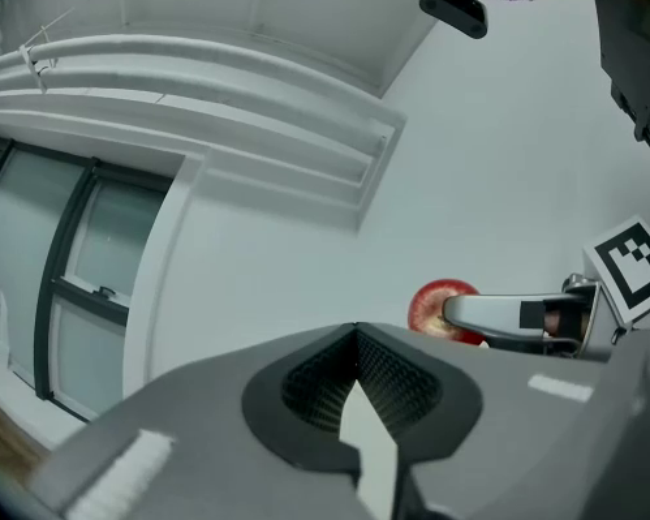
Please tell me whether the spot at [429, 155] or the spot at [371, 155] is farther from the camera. spot at [371, 155]
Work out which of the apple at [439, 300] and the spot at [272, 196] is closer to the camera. apple at [439, 300]
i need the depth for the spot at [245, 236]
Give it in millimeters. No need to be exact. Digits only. 940
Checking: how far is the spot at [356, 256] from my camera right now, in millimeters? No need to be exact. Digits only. 1077
